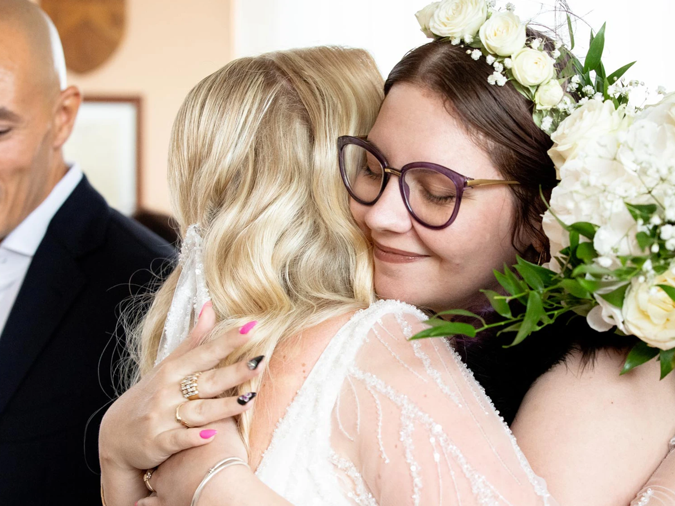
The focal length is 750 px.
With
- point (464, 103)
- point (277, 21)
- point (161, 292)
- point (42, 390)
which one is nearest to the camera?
point (464, 103)

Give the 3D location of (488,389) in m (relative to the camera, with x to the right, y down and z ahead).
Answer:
(0.30, 0.27, 1.46)

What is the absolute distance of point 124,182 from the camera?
185 inches

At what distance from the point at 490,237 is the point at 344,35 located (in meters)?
3.07

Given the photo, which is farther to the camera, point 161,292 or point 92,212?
point 92,212

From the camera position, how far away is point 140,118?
15.2 feet

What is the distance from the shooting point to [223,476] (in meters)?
1.27

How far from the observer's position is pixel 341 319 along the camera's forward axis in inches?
55.4

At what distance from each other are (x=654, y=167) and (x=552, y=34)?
67 cm

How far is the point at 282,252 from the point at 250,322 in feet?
0.82

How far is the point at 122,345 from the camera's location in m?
2.48

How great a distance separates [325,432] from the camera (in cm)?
130

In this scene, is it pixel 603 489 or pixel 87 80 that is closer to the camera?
pixel 603 489

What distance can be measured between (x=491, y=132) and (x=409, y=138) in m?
0.16

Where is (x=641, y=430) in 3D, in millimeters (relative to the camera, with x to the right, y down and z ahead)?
(538, 314, 1315)

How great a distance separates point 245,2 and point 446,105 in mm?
3456

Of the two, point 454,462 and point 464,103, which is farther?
point 464,103

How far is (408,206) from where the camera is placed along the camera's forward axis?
1462 millimetres

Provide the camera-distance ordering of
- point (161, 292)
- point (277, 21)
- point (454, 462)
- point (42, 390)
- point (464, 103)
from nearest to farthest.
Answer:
point (454, 462)
point (464, 103)
point (161, 292)
point (42, 390)
point (277, 21)

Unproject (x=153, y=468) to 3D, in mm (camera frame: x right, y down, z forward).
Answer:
(-362, 426, 1500)

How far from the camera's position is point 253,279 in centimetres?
151

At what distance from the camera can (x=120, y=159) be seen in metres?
4.67

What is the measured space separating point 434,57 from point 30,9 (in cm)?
182
